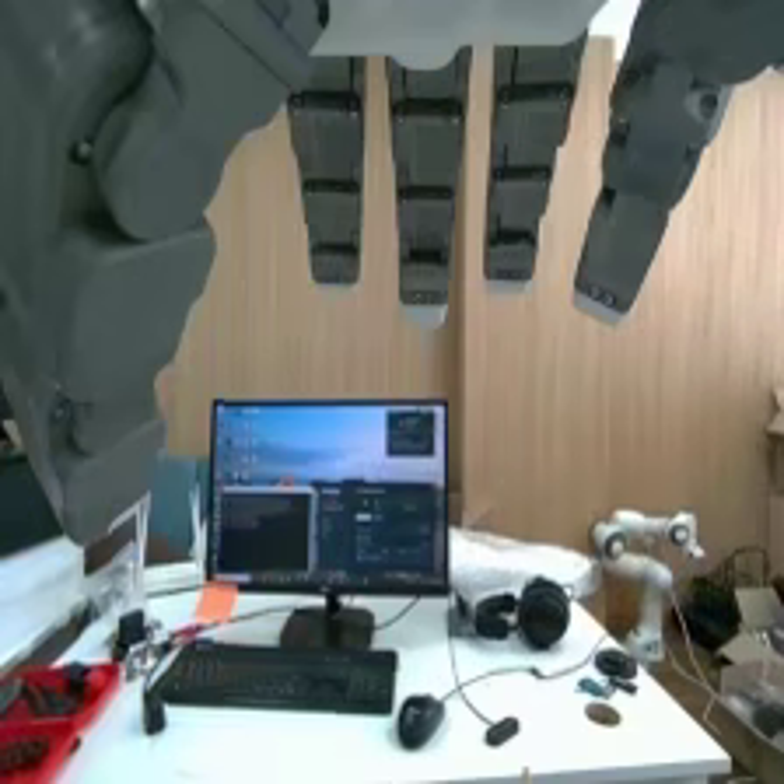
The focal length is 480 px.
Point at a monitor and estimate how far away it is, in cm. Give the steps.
Pixel: (334, 498)
Opposite edges: (211, 509), (446, 509)
Size in pixels = 446 − 211 = 235 px
Actual size ≈ 52.7 cm
Distance = focal length × actual size ÷ size in pixels = 480 × 52.7 ÷ 235 = 107.6 cm
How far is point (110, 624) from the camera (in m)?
1.07
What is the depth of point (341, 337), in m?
2.77
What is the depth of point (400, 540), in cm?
105.1
